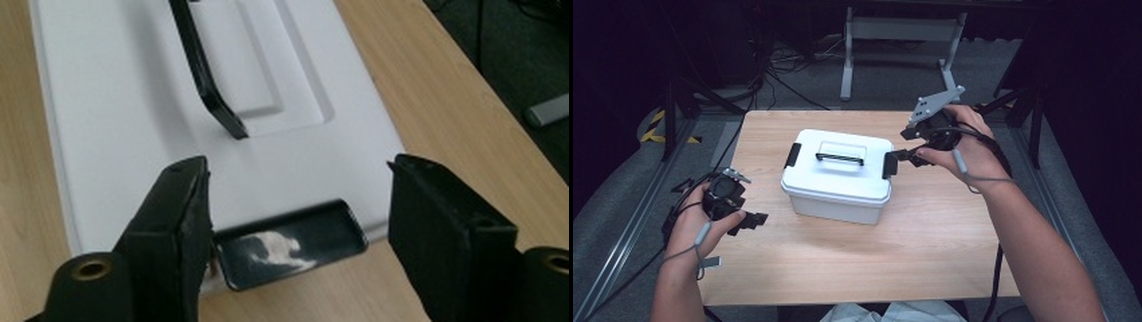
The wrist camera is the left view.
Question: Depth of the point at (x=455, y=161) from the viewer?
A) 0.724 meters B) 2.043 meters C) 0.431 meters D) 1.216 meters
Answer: C

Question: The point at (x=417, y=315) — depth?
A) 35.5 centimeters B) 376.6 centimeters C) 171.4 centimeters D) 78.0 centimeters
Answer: A

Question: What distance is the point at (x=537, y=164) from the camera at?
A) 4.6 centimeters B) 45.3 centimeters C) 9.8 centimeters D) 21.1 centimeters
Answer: B

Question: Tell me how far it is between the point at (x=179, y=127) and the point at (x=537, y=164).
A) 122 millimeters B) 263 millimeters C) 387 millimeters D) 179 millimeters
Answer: C

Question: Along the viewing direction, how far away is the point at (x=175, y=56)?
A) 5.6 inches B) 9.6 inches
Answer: B

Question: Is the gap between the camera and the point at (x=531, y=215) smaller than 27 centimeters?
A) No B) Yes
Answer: A

